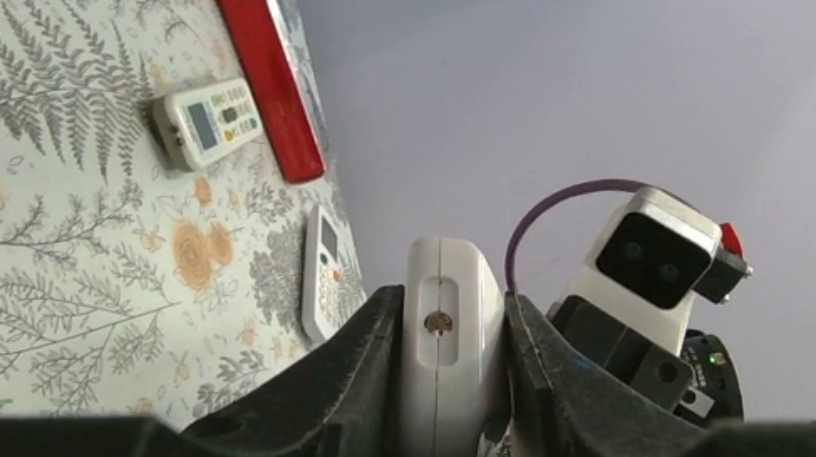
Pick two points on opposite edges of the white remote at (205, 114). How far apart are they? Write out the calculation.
Real size ≈ 4.6 cm
Opposite edges: (196, 89), (221, 156)
Size in the image = √((221 - 196)² + (156 - 89)²) = 72 px
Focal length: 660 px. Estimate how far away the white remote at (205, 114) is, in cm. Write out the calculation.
Distance from the camera = focal length · real size / size in the image = 660 · 4.6 / 72 = 42.2 cm
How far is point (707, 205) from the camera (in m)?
0.781
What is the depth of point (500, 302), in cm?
13.1
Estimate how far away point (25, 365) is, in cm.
26.5
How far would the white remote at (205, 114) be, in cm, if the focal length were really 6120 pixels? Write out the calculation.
Distance from the camera = focal length · real size / size in the image = 6120 · 4.6 / 72 = 391.0 cm
